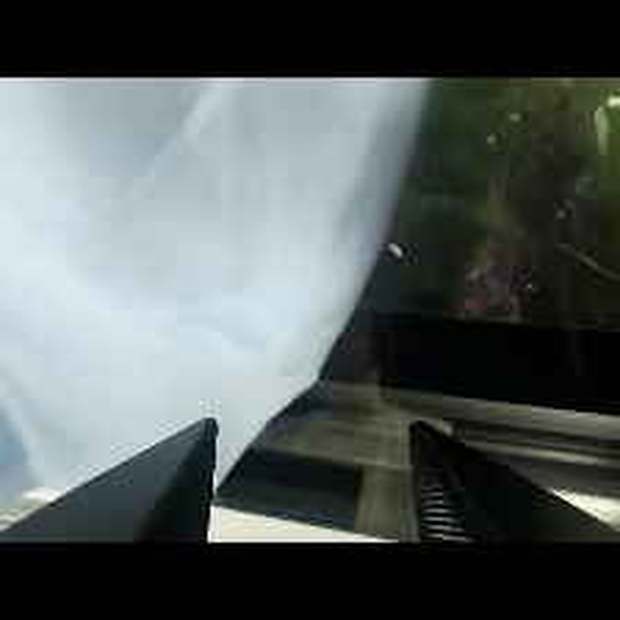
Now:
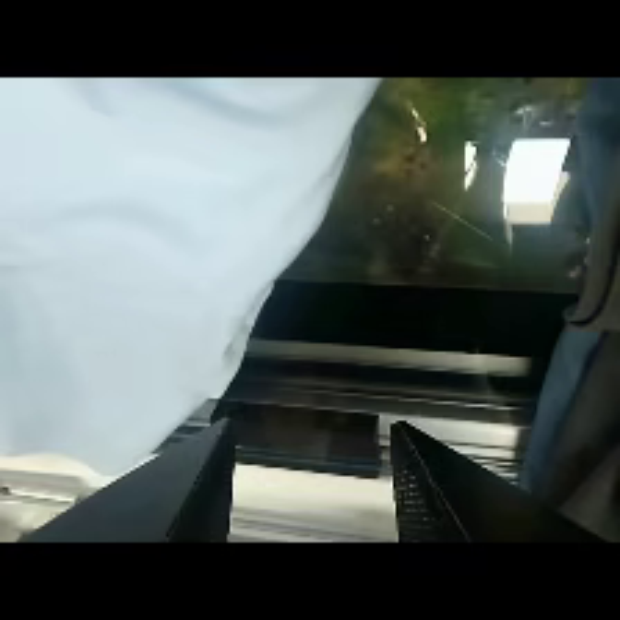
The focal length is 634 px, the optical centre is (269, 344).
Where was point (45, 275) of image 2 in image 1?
out of view
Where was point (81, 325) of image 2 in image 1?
[40, 366]
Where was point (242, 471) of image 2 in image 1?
[268, 523]
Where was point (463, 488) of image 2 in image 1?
on the gripper
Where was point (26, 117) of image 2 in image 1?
out of view
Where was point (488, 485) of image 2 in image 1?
on the gripper
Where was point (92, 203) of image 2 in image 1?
[24, 213]
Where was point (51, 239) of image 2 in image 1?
out of view
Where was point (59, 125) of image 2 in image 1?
out of view
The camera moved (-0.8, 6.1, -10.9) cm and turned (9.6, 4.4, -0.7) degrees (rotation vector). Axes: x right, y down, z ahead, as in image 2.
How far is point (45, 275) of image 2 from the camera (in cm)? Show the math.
In image 1: out of view, so can't triangulate
Depth by eye ~ 34.4 cm
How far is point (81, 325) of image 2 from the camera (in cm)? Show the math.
In image 1: (40, 366)
Lens distortion: small
Corrected for the turn = (40, 366) rotated by (-9.6, -4.4, 0.7) degrees = (-23, 473)
Parallax in y = 473 - 325 = 148 px
Pixels from centre = 473 - 344 = 129 px
Depth = (focal length * move down - pixels from centre * move ahead) / parallax = (634 * 6.1 - 129 * (-10.9)) / 148 = (3867.4 - (-1406.1)) / 148 = 5273.5 / 148 = 35.6 cm
